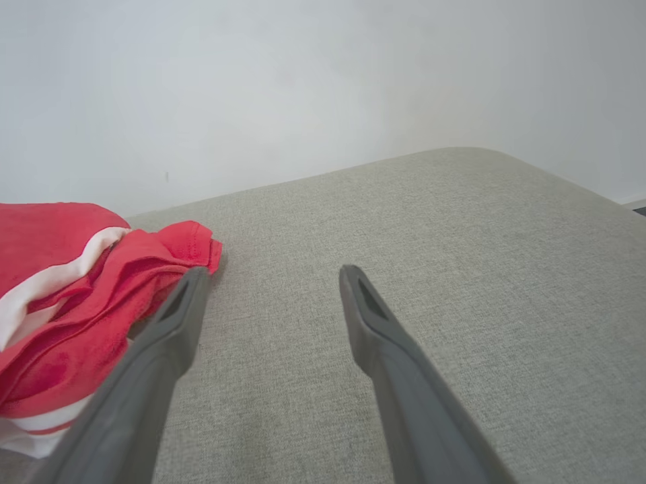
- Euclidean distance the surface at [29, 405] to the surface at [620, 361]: 296 mm
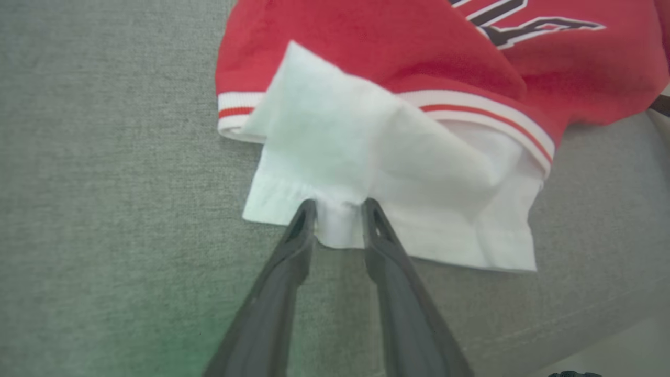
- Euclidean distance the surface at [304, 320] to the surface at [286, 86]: 91 mm
